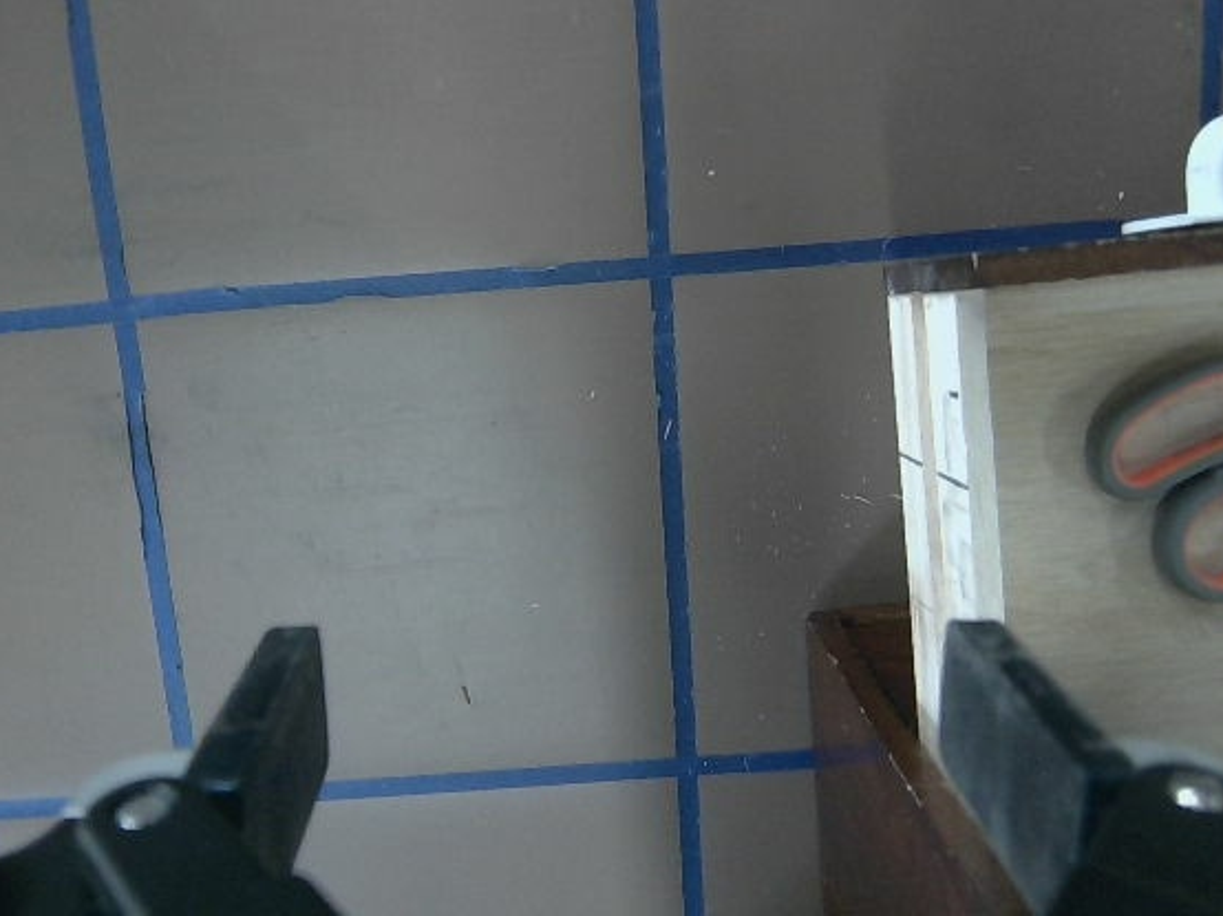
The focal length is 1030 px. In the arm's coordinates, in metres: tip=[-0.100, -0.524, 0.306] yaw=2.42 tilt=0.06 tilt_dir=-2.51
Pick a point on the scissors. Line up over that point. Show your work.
Scissors: at (1166, 440)
Spot straight below the gripper: (592, 368)
Gap right in the image ~ 0.186 m
Gap up in the image ~ -0.011 m
Image right, in the arm's axes = (cos(yaw), sin(yaw)) = (cos(2.42), sin(2.42)) = (-0.751, 0.661)
Image up, in the arm's axes = (-sin(yaw), cos(yaw)) = (-0.661, -0.751)
Move = gap right * image right + gap up * image up = 0.186 * (-0.751, 0.661) + (-0.011) * (-0.661, -0.751) = (-0.132, 0.131) m
Target = tip + move = (-0.100, -0.524) + (-0.132, 0.131) = (-0.232, -0.393) m
Length of the move = sqrt((-0.132)**2 + 0.131**2) = 0.186 m
Lined up to begin with (within 0.02 m)? 0.186 >= 0.02, so no
